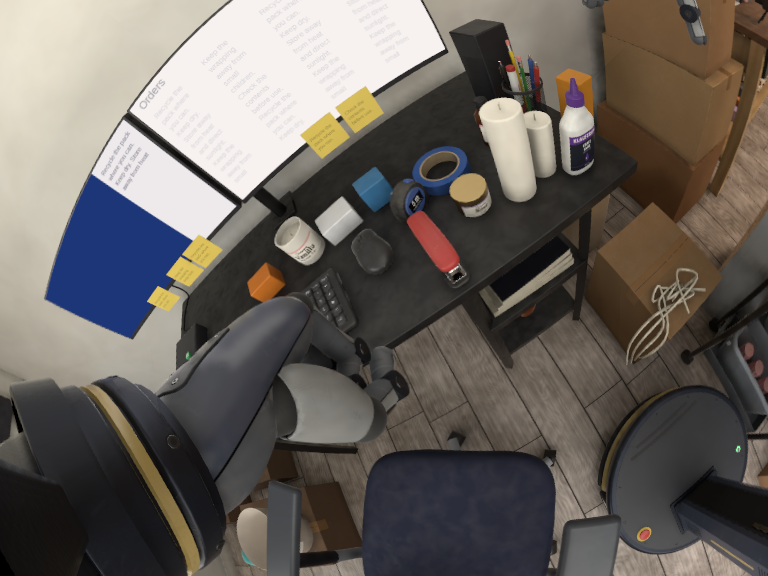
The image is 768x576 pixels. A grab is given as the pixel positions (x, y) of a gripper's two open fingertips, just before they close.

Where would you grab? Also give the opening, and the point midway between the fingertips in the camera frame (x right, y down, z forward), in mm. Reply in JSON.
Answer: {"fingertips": [[358, 268], [391, 240]], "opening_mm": 79, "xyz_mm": [-17, -62, 546]}

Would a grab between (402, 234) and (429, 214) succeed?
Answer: No

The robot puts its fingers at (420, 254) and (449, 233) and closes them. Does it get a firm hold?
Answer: Yes

